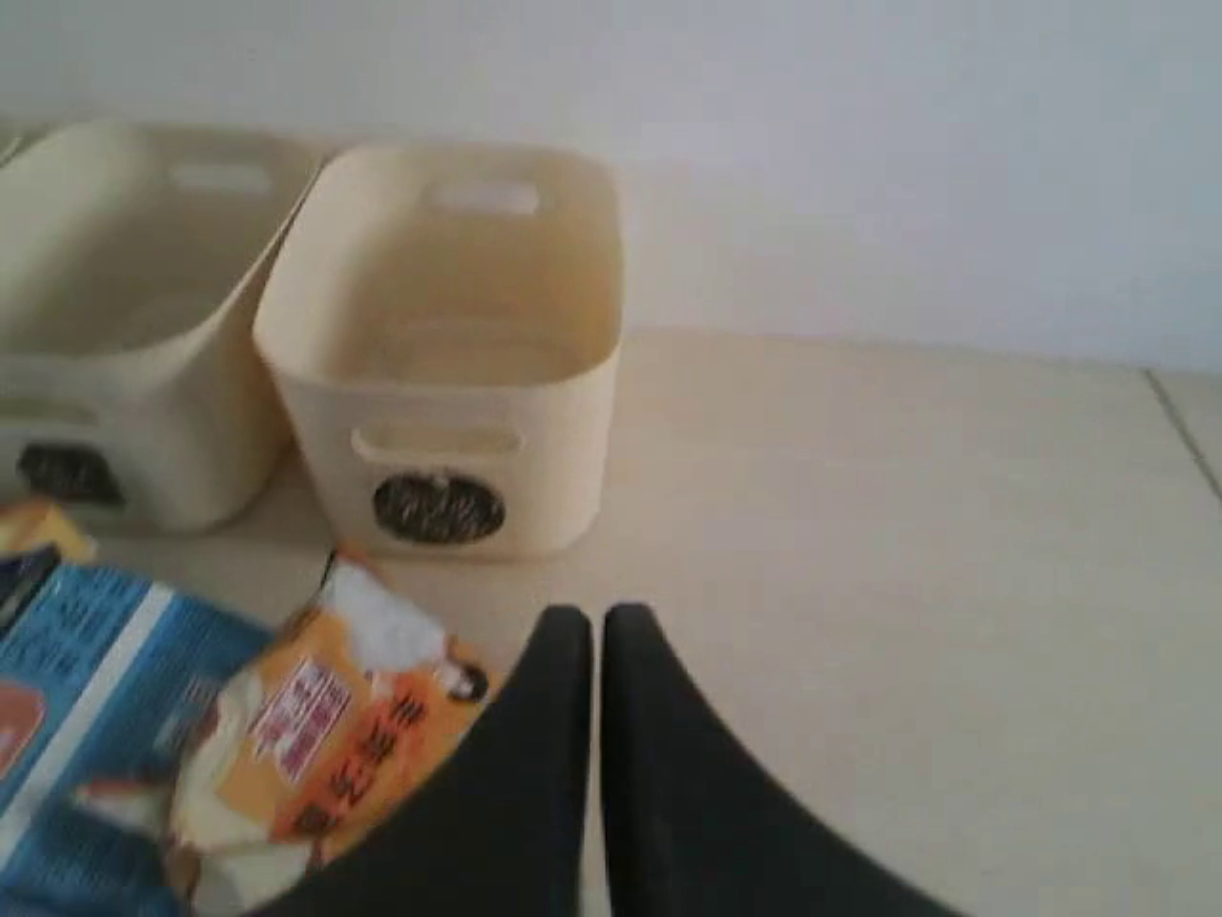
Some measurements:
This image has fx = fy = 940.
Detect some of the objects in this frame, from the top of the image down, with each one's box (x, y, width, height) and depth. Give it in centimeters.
beige plastic bin: [0, 122, 319, 407]; 43.7 cm
beige plastic bin: [256, 143, 366, 415]; 66.6 cm
orange snack bag: [162, 558, 336, 357]; 39.2 cm

